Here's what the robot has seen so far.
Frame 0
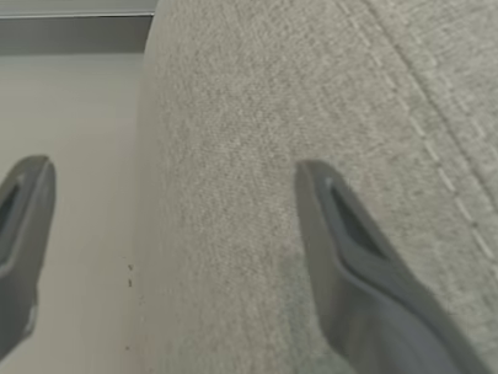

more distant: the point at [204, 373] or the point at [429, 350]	point at [204, 373]
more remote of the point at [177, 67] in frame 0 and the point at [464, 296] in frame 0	point at [177, 67] in frame 0
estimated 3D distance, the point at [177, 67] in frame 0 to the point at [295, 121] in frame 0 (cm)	7.5
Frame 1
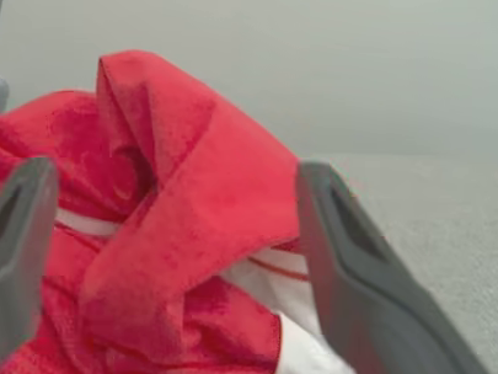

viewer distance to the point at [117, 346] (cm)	18.2
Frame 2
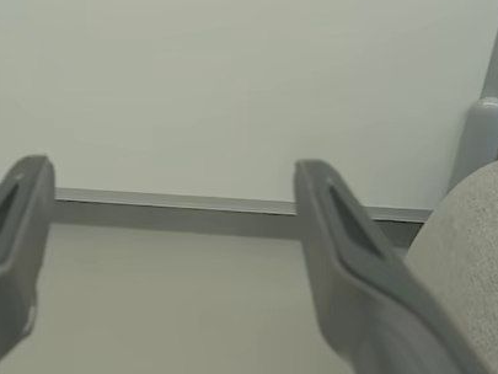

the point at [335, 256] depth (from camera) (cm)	8.9
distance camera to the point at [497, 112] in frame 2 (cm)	68.6
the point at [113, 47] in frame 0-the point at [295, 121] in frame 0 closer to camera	point at [295, 121] in frame 0
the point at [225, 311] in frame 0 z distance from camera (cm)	14.3
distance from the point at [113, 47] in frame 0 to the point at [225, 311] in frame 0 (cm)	55.5
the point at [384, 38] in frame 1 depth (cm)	78.0
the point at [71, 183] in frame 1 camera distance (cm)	22.4
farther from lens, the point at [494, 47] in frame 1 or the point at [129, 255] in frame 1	point at [494, 47] in frame 1
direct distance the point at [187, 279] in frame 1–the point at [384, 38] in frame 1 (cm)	67.7
